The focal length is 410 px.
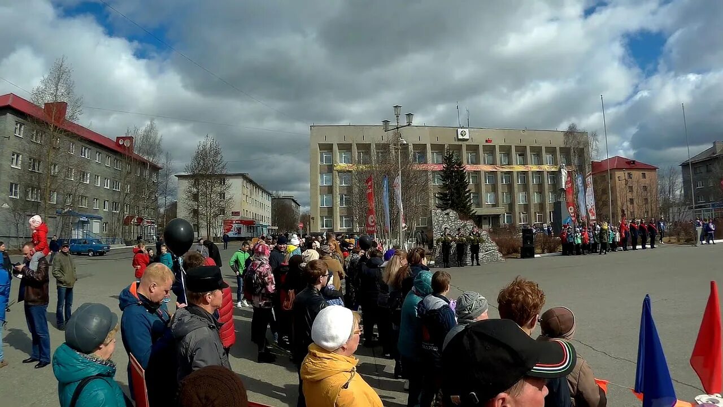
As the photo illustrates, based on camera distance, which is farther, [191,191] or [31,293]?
[191,191]

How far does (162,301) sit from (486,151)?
65662 millimetres

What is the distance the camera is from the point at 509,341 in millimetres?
1355

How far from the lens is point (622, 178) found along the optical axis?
259 feet

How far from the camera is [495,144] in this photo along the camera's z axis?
6397 centimetres

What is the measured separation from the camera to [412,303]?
14.1 ft

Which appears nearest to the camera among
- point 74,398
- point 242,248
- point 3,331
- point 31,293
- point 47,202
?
point 74,398

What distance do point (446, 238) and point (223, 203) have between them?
92.3 ft

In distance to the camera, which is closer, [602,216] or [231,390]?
[231,390]

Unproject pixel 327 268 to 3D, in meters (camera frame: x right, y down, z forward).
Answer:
(-0.41, 0.78, 4.94)

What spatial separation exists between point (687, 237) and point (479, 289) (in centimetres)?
2513

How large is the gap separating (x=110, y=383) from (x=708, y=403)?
12.1 feet

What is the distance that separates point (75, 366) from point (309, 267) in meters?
2.68

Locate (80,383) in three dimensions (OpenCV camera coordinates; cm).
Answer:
(-156, 100, 227)

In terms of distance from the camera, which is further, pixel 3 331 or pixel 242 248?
pixel 242 248

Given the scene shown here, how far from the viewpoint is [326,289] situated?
504 cm

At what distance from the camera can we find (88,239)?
36.2 metres

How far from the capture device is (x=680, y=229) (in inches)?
1184

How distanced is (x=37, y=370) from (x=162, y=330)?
465 cm

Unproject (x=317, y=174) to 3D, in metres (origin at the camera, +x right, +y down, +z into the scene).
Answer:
(-6.39, -4.19, 58.97)

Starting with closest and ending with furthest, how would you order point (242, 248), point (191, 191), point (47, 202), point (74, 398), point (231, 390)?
point (231, 390) < point (74, 398) < point (242, 248) < point (47, 202) < point (191, 191)

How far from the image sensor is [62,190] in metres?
37.1

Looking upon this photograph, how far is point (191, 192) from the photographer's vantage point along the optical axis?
40.0 m
